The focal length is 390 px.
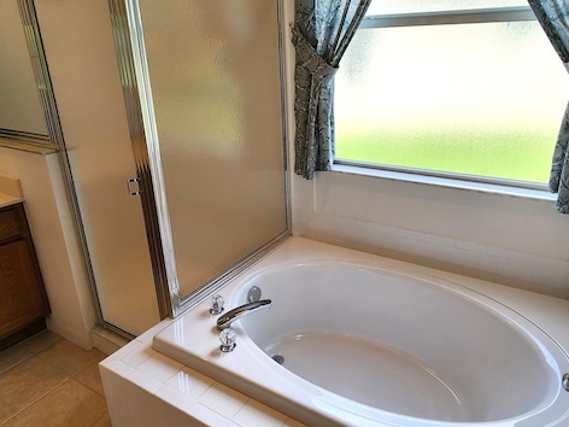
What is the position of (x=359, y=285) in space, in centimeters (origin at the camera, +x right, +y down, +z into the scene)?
(37, 35, 193)

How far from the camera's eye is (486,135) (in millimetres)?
1610

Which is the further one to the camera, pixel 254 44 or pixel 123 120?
pixel 254 44

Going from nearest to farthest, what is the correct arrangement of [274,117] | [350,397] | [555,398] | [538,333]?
1. [555,398]
2. [538,333]
3. [350,397]
4. [274,117]

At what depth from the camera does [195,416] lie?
1225 mm

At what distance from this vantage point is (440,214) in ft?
5.80

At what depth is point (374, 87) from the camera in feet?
5.94

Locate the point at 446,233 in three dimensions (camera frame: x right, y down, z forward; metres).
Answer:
(0.76, 0.09, 1.78)

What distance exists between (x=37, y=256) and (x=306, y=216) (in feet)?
4.57

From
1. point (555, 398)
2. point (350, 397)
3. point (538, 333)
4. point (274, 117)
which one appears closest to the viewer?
point (555, 398)

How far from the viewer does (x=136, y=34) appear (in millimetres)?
1277

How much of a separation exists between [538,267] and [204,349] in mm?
1388

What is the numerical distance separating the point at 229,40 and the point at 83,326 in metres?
1.57

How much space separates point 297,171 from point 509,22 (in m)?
1.15

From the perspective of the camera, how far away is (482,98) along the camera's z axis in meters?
1.56

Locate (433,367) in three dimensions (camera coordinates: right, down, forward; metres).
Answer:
(0.67, 0.68, 1.76)

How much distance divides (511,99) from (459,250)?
0.69m

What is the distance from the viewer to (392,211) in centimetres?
190

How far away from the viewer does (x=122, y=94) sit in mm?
1378

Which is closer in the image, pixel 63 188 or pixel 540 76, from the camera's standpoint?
pixel 540 76

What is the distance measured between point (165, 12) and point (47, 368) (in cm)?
177

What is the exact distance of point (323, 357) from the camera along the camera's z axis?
6.20 feet

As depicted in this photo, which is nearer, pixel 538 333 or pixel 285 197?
pixel 538 333
